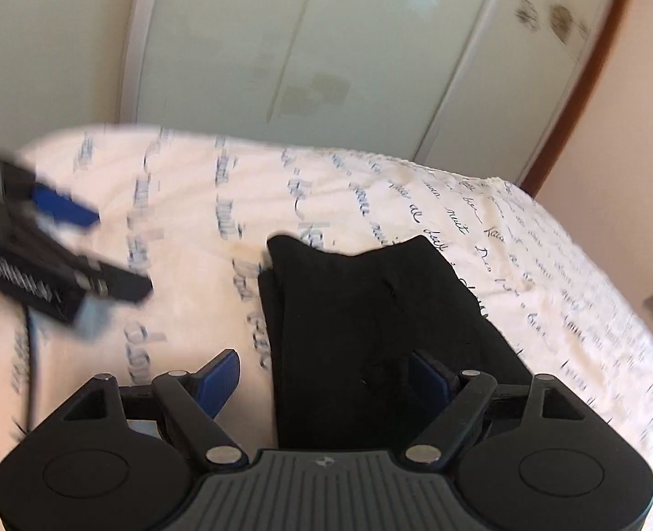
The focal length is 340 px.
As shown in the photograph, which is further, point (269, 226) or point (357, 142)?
point (357, 142)

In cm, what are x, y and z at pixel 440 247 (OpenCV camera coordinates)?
(11.2, -1.8, 32.0)

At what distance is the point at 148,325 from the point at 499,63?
1101 mm

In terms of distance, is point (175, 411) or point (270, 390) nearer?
point (175, 411)

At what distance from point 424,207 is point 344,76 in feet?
1.468

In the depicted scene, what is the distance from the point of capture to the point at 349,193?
0.322m

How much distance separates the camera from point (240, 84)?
57.0 cm

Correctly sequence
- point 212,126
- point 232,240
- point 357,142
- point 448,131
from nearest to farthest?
point 232,240 → point 212,126 → point 357,142 → point 448,131

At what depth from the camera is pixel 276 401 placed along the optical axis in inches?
5.86

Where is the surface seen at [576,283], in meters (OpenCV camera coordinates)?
(0.382, 0.023, 0.415)

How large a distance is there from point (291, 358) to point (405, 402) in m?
0.063

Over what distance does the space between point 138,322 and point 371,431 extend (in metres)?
0.128

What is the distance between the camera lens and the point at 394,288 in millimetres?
212

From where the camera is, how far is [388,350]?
180mm

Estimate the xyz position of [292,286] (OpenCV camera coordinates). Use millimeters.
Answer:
(-19, 12, 188)

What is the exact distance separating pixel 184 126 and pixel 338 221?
1.540ft

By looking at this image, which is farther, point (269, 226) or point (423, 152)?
point (423, 152)

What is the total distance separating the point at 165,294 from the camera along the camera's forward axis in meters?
0.173

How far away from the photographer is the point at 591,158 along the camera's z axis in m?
1.077

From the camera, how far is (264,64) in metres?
0.562

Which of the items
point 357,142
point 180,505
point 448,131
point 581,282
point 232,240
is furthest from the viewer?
point 448,131

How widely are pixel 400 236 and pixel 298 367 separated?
189mm

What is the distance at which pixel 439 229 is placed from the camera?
0.353 m
